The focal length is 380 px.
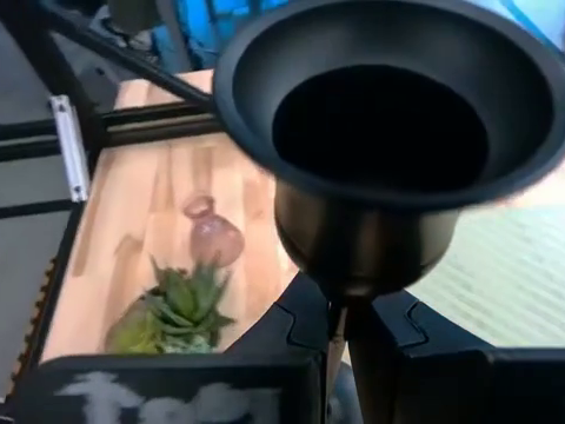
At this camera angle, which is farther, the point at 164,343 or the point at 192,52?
the point at 192,52

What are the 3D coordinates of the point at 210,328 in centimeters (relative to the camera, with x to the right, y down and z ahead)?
(-6.7, 10.8, 36.0)

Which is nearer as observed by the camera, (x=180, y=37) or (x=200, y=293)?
(x=200, y=293)

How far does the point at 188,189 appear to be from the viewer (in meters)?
0.568

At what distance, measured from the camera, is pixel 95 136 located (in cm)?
62.1

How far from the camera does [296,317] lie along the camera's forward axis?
0.069 meters

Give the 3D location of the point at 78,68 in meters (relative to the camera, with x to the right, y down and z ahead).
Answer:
(-0.306, -0.215, 0.587)

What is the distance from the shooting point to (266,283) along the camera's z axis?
0.462 metres

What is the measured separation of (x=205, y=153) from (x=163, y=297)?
29.9cm

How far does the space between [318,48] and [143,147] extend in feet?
1.998

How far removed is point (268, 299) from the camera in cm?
44.9

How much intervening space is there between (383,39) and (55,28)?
54.6 cm

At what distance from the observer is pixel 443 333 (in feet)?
0.202

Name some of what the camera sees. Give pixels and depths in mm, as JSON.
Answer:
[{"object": "tall black candle stick holder", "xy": [389, 130], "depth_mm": 84}]

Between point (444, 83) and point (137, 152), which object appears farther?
point (137, 152)

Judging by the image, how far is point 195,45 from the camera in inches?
67.26

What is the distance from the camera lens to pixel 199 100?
0.586 meters
